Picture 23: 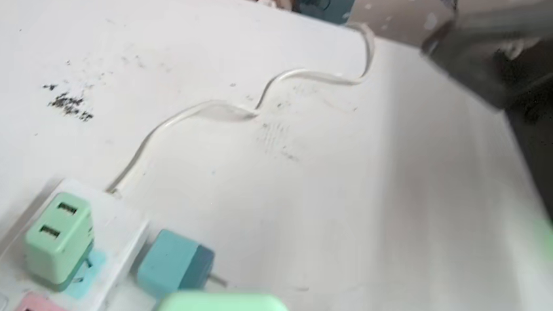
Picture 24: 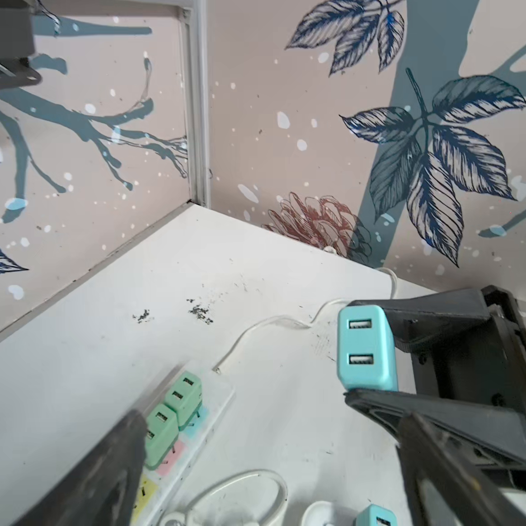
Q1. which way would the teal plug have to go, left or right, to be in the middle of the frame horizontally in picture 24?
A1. Right.

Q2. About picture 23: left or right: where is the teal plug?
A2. Left.

